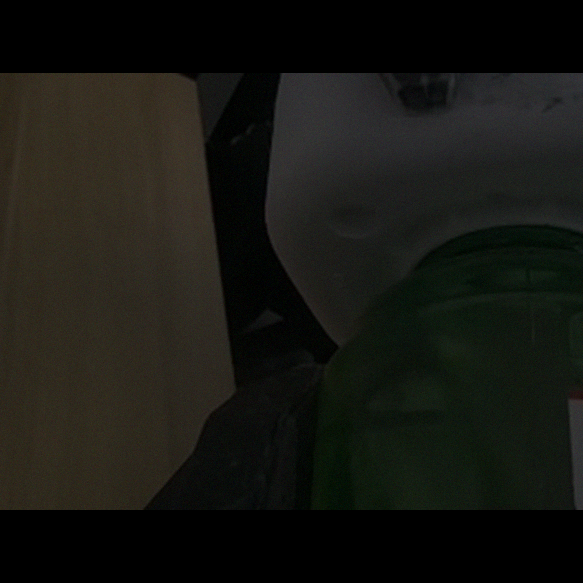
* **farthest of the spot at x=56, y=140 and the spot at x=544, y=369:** the spot at x=56, y=140
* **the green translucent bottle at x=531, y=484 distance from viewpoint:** 6.3 centimetres
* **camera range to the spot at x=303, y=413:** 8.2 centimetres
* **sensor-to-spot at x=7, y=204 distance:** 40.1 centimetres
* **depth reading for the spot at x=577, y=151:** 8.0 centimetres
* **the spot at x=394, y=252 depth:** 9.5 centimetres
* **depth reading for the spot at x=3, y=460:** 29.7 centimetres
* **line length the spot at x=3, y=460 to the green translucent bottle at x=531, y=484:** 26.1 centimetres
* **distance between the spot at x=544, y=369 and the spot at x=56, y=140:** 41.9 centimetres
